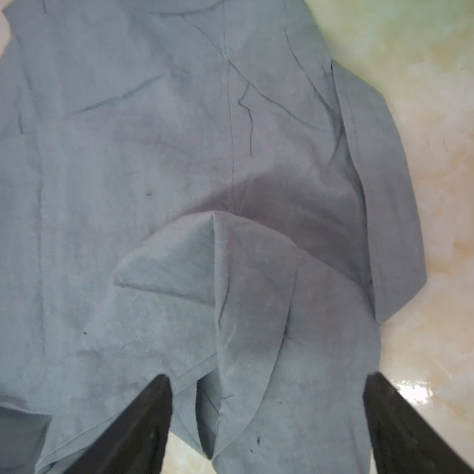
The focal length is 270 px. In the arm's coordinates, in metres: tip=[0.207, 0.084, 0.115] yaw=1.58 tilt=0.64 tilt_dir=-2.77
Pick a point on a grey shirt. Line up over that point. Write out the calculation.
Grey shirt: at (134, 164)
Spot straight below the gripper: (292, 339)
Error right in the picture: about -0.148 m
Error up in the picture: about 0.132 m
Picture right, in the arm's axes = (cos(yaw), sin(yaw)) = (cos(1.58), sin(1.58)) = (-0.009, 1.000)
Picture up, in the arm's axes = (-sin(yaw), cos(yaw)) = (-1.000, -0.009)
Move = error right * picture right + error up * picture up = -0.148 * (-0.009, 1.000) + 0.132 * (-1.000, -0.009) = (-0.131, -0.149) m
Goal = tip + move = (0.207, 0.084) + (-0.131, -0.149) = (0.076, -0.065) m
Length of the move = sqrt((-0.131)^2 + (-0.149)^2) = 0.198 m
Lined up before moving (within 0.02 m)? 0.198 >= 0.02, so no
